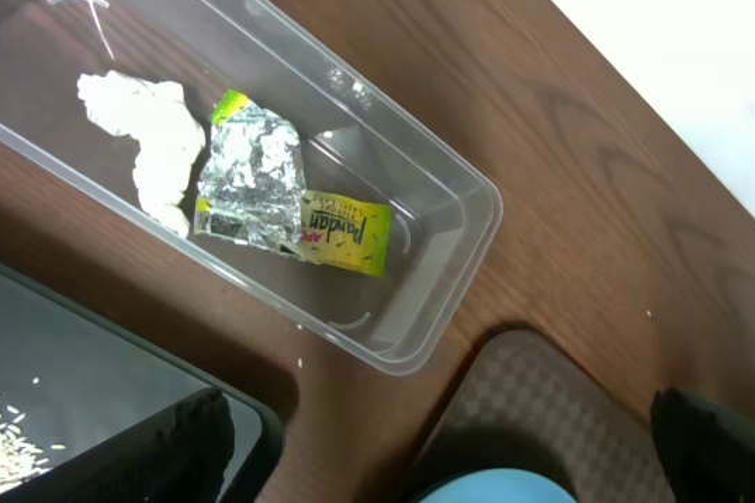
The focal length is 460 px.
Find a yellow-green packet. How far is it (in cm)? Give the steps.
Location: (346, 222)
Opposite edges: (303, 224), (387, 242)
Size in the image = sqrt((387 - 303)^2 + (242 - 224)^2) = 86 px
Real size: about 6.2 cm
Distance from the camera = focal length * real size / size in the image = 460 * 6.2 / 86 = 33.2 cm
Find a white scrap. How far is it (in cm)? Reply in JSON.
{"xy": [134, 107], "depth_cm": 27.1}
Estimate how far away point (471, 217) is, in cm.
30.2
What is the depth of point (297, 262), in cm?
32.3
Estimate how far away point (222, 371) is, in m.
0.296
